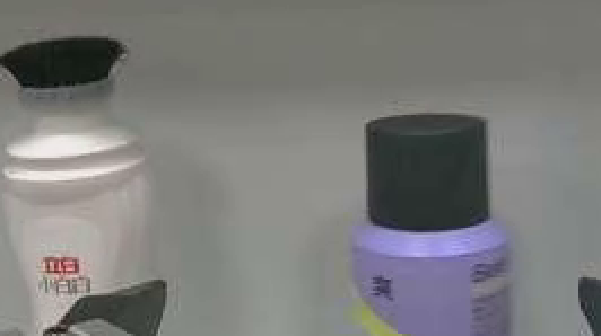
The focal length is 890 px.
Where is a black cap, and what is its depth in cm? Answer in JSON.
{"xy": [423, 158], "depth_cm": 23.2}
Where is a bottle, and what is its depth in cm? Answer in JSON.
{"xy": [432, 260], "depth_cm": 22.7}
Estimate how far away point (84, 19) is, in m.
0.30
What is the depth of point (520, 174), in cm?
30.0
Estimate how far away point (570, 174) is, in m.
0.30
